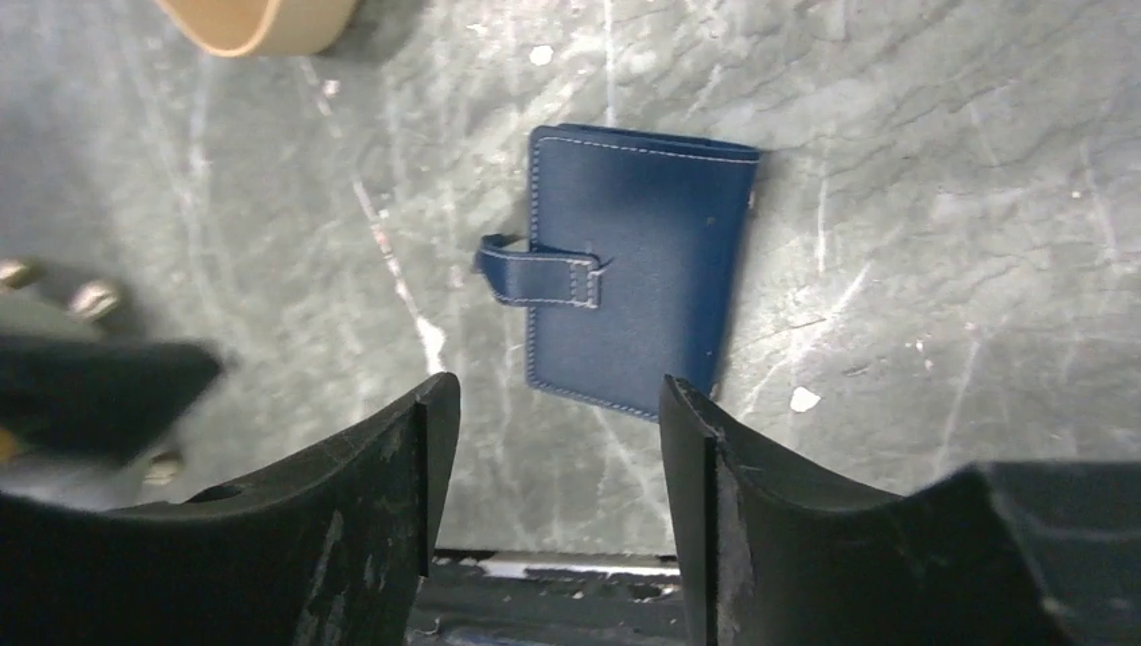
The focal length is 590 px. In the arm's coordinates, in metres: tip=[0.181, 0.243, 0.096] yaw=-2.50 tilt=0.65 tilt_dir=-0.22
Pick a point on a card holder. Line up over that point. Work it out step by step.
Card holder: at (619, 276)
Spot straight below the gripper: (655, 304)
Error right in the picture: about -0.013 m
Error up in the picture: about 0.009 m
Picture right, in the arm's axes = (cos(yaw), sin(yaw)) = (cos(-2.50), sin(-2.50)) = (-0.801, -0.598)
Picture up, in the arm's axes = (-sin(yaw), cos(yaw)) = (0.598, -0.801)
Move = error right * picture right + error up * picture up = -0.013 * (-0.801, -0.598) + 0.009 * (0.598, -0.801) = (0.016, 0.001) m
Goal = tip + move = (0.181, 0.243) + (0.016, 0.001) = (0.197, 0.244) m
Distance to move = sqrt(0.016^2 + 0.001^2) = 0.016 m
Lined up before the move (within 0.02 m)? 0.016 < 0.02, so yes
